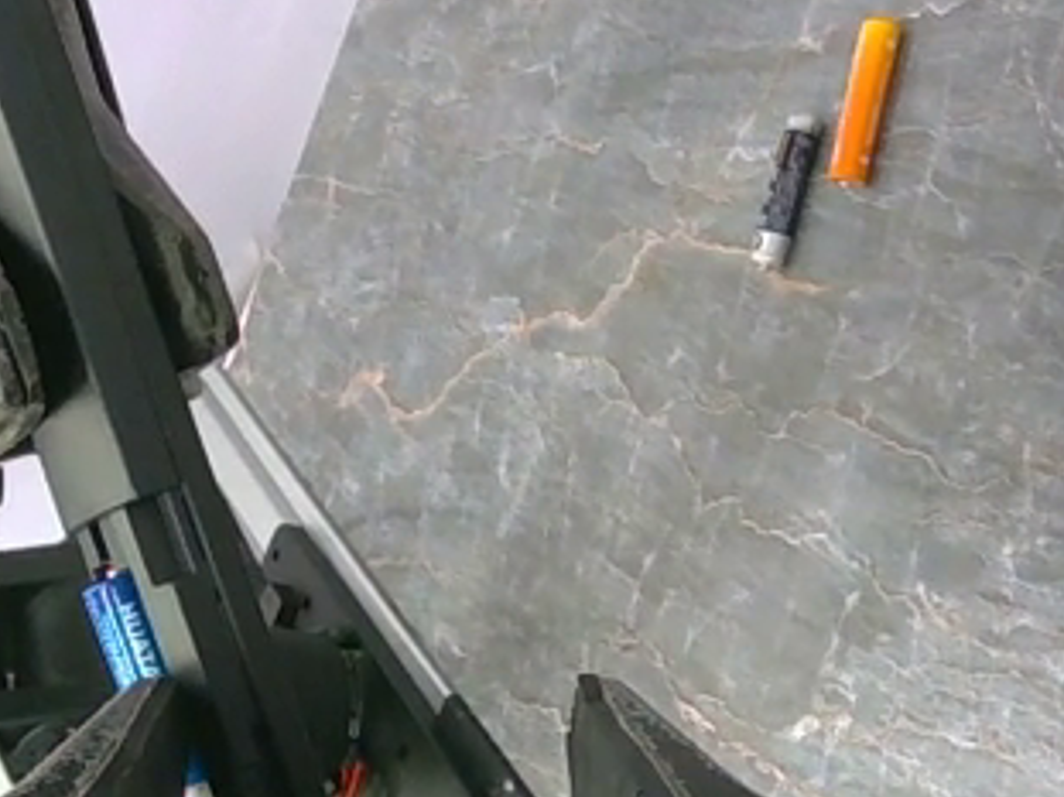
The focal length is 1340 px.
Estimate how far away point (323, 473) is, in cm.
59.2
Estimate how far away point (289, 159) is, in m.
0.73
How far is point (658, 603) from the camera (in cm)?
40.2
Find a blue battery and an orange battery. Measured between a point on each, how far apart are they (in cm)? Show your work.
Blue battery: at (114, 603), depth ≈ 15.5 cm
Orange battery: at (860, 124), depth ≈ 35.3 cm
Gap in the image plane ≈ 19.5 cm
Depth gap = 35.3 − 15.5 = 19.8 cm
Total distance = √(gap in the image plane² + depth gap²) = √(19.5² + 19.8²) = 27.8 cm
